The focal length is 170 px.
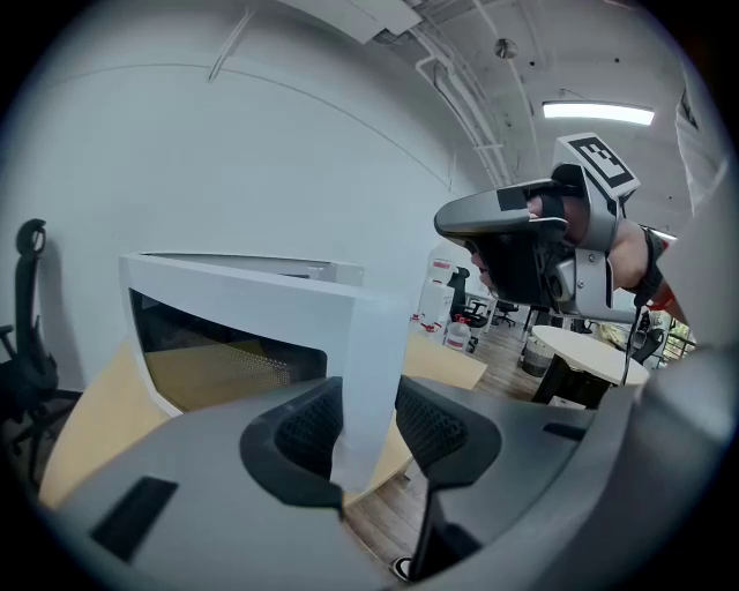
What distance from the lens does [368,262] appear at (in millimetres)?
1566

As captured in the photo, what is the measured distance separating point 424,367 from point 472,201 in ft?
1.637

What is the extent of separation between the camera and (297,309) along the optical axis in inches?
3.08

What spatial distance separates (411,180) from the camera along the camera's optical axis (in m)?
1.667

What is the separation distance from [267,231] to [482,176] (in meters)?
4.256

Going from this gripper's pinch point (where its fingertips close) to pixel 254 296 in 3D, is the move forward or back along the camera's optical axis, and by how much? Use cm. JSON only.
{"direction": "back", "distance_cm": 3.3}

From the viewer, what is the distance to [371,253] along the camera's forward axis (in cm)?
155.7

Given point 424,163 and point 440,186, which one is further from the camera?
point 440,186

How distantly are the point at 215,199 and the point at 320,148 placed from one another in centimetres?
78.2

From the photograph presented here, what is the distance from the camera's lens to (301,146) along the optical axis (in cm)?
93.9

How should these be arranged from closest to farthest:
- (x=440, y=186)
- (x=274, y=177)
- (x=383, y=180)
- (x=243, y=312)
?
1. (x=243, y=312)
2. (x=274, y=177)
3. (x=383, y=180)
4. (x=440, y=186)

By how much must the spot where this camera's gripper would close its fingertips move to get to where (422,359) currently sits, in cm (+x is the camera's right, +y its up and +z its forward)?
(17.7, -17.5, 44.4)

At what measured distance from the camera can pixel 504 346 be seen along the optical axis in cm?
262.3

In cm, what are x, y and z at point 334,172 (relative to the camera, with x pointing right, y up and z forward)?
(-24.6, 89.2, 114.2)

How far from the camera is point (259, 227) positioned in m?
0.938

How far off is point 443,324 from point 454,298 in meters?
0.570

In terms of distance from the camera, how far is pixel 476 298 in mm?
2823

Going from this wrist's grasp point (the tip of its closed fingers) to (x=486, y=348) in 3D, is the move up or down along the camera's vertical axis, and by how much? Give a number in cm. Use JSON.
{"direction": "down", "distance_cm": 88.4}

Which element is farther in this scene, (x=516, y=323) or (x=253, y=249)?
(x=516, y=323)

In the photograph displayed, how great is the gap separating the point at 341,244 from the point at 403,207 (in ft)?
2.754

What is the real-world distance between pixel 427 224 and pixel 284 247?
168.1 cm

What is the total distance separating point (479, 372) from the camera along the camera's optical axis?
48.3 cm

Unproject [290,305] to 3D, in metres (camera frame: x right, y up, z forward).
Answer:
(-0.036, -0.006, 0.078)

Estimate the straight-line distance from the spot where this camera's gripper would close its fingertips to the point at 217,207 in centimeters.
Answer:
119.5

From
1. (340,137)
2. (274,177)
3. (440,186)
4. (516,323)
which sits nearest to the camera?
(274,177)

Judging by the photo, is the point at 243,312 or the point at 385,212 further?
the point at 385,212

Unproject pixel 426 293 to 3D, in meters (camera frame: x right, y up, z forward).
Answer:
(0.764, -0.021, 2.185)
